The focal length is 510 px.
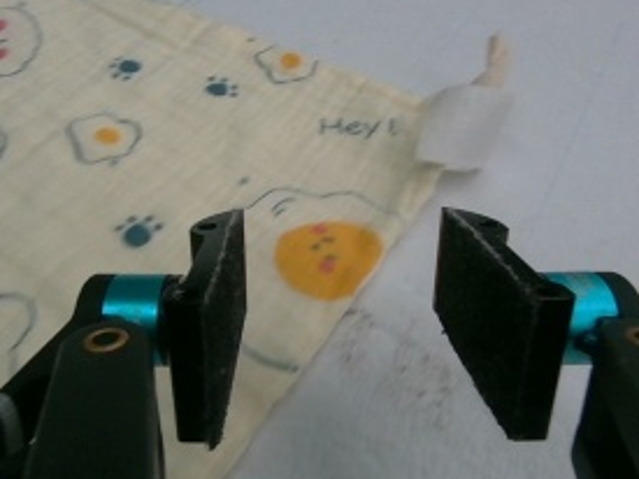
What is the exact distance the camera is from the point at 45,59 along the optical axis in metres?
0.236

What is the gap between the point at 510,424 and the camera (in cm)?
8.3

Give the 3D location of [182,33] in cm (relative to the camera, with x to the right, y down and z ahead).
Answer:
(-7.1, -10.6, 25.5)

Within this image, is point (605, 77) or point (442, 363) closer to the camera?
point (442, 363)

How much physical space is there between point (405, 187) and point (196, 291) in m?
0.143

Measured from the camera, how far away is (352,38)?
26.3 cm

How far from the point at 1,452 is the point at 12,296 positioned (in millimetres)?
123

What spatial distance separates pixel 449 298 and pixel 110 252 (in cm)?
12.5

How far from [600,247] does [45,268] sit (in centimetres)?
20.4

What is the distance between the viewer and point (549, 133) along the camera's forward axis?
231mm

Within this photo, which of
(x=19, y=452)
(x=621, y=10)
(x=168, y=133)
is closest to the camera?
(x=19, y=452)

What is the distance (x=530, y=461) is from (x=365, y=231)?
91mm

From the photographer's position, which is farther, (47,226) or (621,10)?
(621,10)

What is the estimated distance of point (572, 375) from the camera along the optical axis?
0.166 metres

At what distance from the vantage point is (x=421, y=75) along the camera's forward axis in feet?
0.816

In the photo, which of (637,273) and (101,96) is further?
(101,96)

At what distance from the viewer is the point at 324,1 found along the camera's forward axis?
28.1cm

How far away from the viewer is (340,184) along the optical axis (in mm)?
204

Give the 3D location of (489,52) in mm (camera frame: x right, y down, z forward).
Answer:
(86, -95, 259)

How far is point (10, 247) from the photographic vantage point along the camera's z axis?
0.175 m

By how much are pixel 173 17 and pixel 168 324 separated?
0.237 metres

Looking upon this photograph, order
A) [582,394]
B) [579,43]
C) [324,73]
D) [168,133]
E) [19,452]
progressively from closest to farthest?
[19,452], [582,394], [168,133], [324,73], [579,43]

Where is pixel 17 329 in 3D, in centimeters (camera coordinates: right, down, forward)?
(-9.9, 2.9, 15.8)
